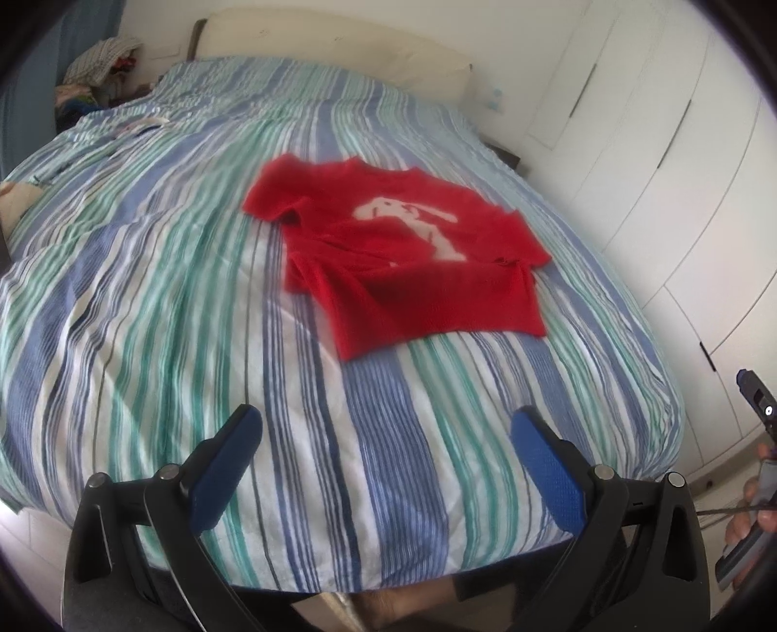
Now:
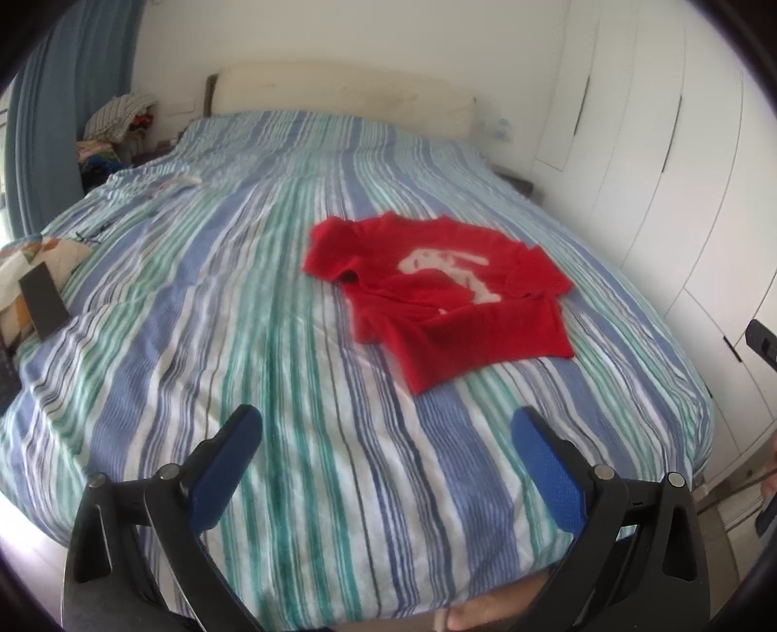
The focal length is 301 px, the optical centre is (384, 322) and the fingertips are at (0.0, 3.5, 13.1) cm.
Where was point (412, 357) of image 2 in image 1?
[344, 313]
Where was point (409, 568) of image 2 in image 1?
[311, 571]
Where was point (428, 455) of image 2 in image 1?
[348, 443]
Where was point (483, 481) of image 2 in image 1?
[413, 483]
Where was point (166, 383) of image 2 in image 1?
[75, 332]
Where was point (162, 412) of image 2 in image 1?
[66, 366]
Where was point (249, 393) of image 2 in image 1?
[151, 345]
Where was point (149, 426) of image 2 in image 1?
[53, 383]
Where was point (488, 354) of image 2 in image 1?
[443, 320]
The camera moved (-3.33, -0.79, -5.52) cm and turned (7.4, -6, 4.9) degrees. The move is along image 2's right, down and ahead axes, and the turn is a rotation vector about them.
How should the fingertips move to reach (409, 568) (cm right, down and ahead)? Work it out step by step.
Match in image 1: (311, 571)
Lens distortion: too large to triangulate
Depth ≈ 17.0 cm
Right of the camera ≈ 1.9 cm
Down from the camera ≈ 18.6 cm
From the fingertips = (right, down, depth) - fingertips = (1.9, 18.6, 17.0) - (0.0, 3.5, 13.1) = (1.9, 15.1, 3.9) cm
Would closing now pinch that exact spot? no
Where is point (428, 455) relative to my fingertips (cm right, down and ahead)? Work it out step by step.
Match in image 1: (348, 443)
Lens distortion: too large to triangulate
Depth ≈ 23.5 cm
Right of the camera ≈ 3.7 cm
Down from the camera ≈ 11.3 cm
From the fingertips = (right, down, depth) - fingertips = (3.7, 11.3, 23.5) - (0.0, 3.5, 13.1) = (3.7, 7.8, 10.4) cm
Would closing now pinch that exact spot? no
